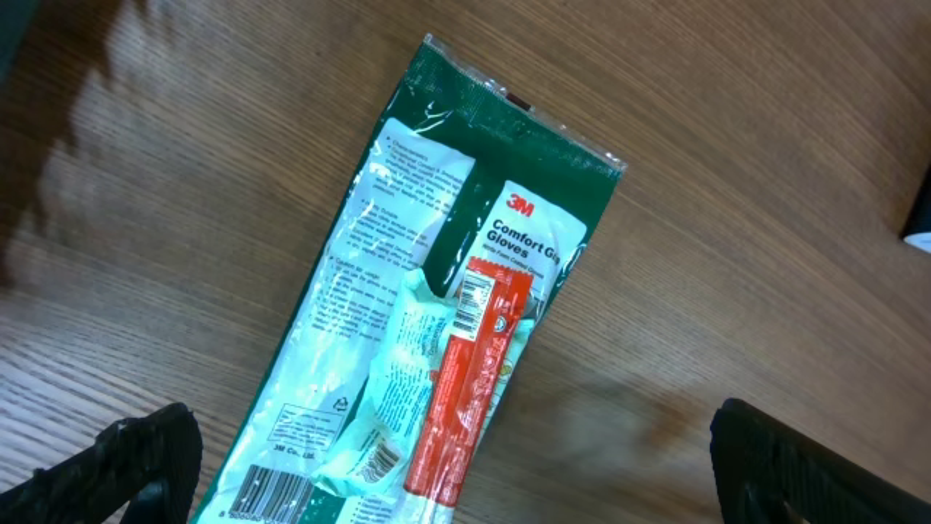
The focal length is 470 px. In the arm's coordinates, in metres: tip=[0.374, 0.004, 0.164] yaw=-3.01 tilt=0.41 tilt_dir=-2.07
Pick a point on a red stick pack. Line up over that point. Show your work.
Red stick pack: pixel (496, 284)
Spot straight below the gripper: (387, 289)
Offset right in the picture ~ 0.049 m
Offset up in the picture ~ 0.007 m
Picture right, in the arm's axes = (cos(yaw), sin(yaw)) = (cos(-3.01), sin(-3.01)) = (-0.991, -0.131)
Picture up, in the arm's axes = (-sin(yaw), cos(yaw)) = (0.131, -0.991)
Move = offset right * picture right + offset up * picture up = 0.049 * (-0.991, -0.131) + 0.007 * (0.131, -0.991) = (-0.048, -0.013) m
Target = tip + move = (0.374, 0.004) + (-0.048, -0.013) = (0.326, -0.009) m
Length of the move = sqrt((-0.048)**2 + (-0.013)**2) = 0.050 m
Lined up already (within 0.02 m)? 0.050 >= 0.02, so no
